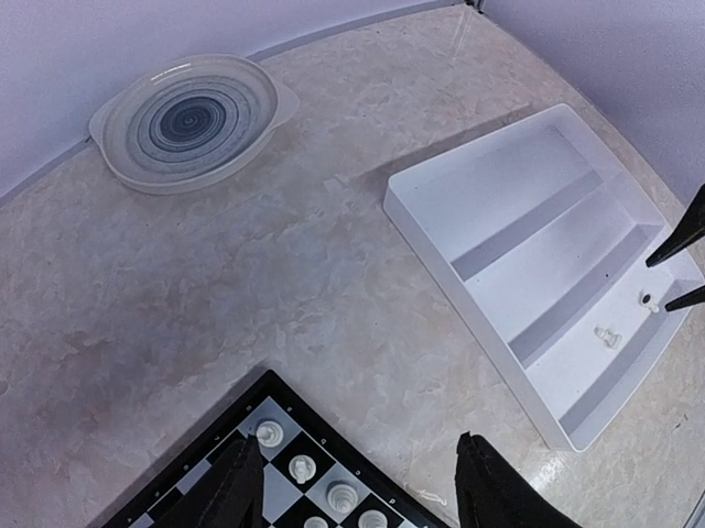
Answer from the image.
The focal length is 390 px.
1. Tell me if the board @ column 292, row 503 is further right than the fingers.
Nope.
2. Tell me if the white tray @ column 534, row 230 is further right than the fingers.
Yep.
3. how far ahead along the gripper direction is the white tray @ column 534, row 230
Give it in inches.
~10.3 in.
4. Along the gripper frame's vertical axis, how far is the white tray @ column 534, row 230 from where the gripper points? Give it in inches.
1.4 in down.
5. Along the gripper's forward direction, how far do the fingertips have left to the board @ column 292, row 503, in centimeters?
~6.8 cm.
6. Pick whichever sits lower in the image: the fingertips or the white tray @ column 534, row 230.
The fingertips.
